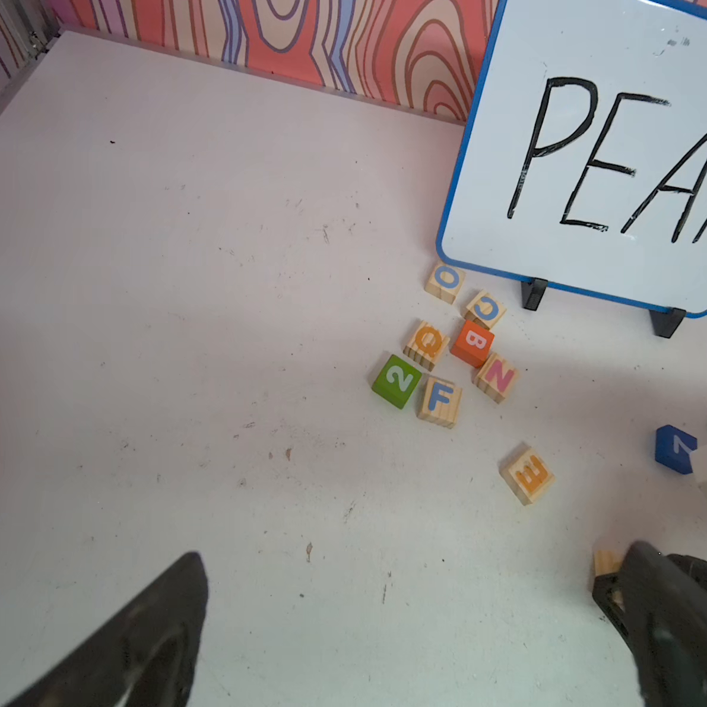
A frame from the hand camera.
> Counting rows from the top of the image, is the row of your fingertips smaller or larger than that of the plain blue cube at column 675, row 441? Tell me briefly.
The row number is larger for the fingertips.
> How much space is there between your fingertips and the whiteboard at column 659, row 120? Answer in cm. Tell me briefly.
Looks like 37.7 cm.
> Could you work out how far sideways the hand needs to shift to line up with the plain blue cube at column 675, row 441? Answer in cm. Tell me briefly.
Best guess: 24.3 cm to the right.
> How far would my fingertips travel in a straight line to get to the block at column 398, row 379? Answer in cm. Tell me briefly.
The gap is 22.6 cm.
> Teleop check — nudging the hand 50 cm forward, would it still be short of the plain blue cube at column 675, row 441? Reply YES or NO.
NO
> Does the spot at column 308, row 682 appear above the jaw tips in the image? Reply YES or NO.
NO.
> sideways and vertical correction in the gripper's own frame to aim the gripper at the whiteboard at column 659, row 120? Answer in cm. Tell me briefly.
You'd move 20.8 cm to the right and 9.7 cm up.
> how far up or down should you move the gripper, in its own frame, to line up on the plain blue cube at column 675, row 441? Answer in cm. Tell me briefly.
Move 13.7 cm down.
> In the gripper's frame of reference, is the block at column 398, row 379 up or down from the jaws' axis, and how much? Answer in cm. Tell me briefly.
Go 7.6 cm down.
